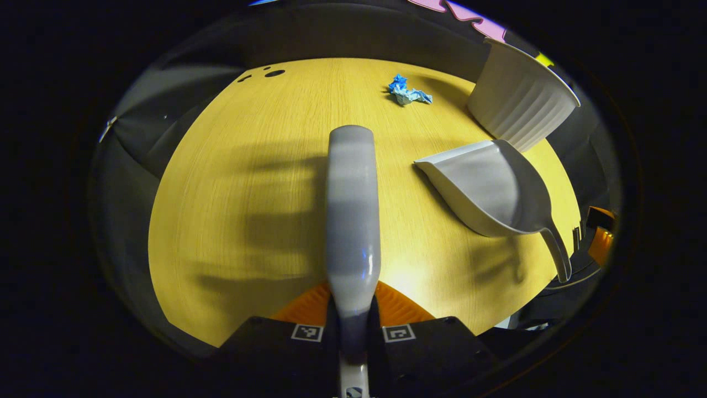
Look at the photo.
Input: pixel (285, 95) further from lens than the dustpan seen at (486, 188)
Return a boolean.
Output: True
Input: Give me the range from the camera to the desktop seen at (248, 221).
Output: About 15.2 centimetres.
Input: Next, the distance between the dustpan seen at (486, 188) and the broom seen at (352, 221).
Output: About 19.7 centimetres.
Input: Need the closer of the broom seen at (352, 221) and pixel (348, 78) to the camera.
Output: The broom seen at (352, 221).
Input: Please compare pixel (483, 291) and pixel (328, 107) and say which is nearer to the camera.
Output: Pixel (483, 291).
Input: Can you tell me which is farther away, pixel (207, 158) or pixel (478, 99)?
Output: Pixel (478, 99).
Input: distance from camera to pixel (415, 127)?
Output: About 22.0 centimetres.
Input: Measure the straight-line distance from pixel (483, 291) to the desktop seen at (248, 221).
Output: About 26.8 centimetres.
